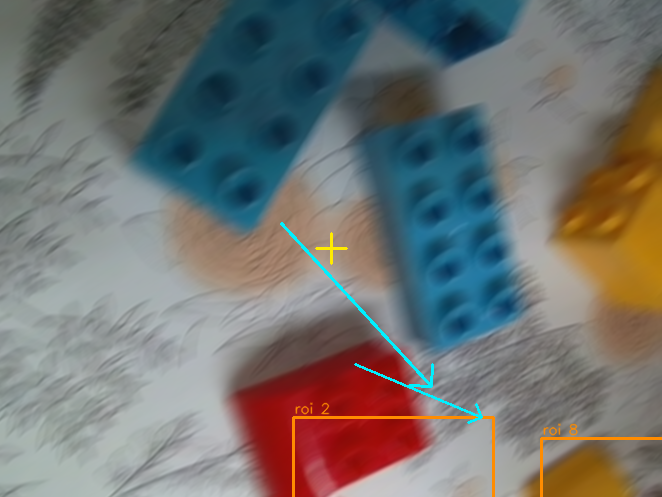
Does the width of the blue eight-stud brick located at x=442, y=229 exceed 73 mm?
No.
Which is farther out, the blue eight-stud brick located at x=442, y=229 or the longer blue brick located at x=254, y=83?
The blue eight-stud brick.
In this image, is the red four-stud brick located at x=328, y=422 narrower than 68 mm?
Yes.
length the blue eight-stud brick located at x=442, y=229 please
62 mm.
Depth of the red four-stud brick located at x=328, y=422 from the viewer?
163 mm.
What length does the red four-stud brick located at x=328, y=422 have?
49 mm.
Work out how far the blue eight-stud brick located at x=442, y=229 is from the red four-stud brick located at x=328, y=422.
61 mm.
